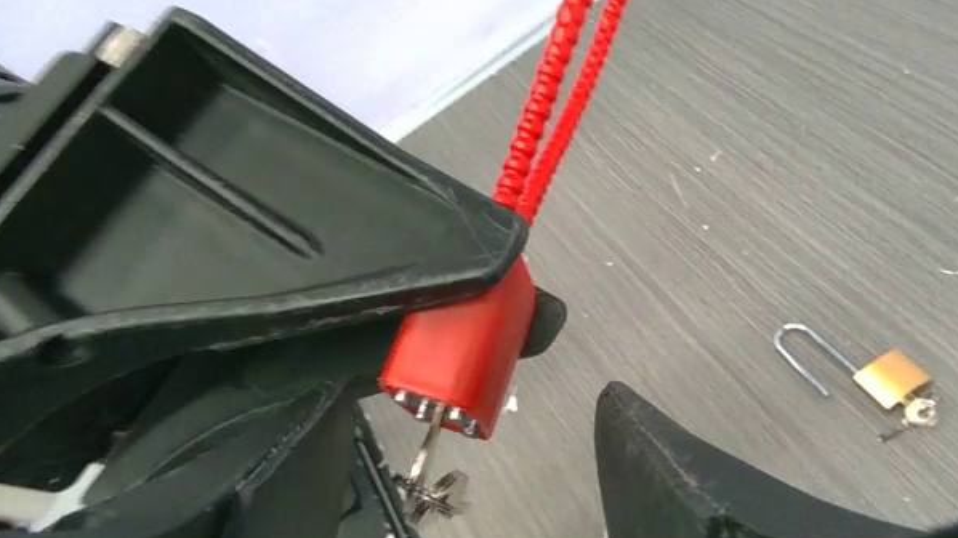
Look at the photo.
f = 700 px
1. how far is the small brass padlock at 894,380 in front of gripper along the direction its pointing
I'd say 5.3 inches.
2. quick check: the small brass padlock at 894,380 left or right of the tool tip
Hmm, right.
